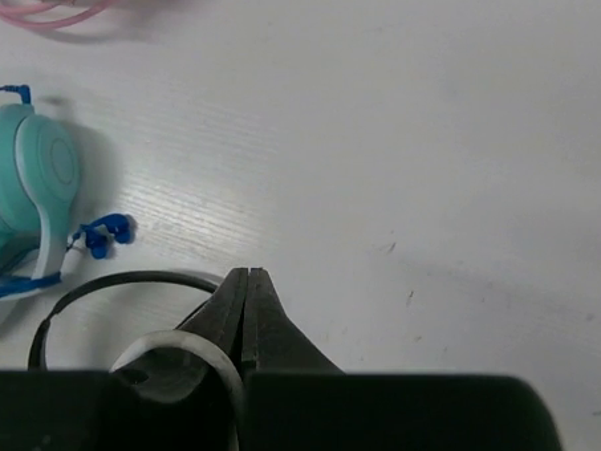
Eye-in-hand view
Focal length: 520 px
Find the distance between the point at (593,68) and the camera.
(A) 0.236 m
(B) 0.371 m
(B)
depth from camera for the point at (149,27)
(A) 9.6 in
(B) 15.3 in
(B)
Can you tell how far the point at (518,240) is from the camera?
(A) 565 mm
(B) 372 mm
(B)
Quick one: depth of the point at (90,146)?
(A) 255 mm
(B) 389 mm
(B)
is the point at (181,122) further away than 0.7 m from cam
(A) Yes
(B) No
(B)
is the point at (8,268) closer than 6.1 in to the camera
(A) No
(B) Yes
(A)
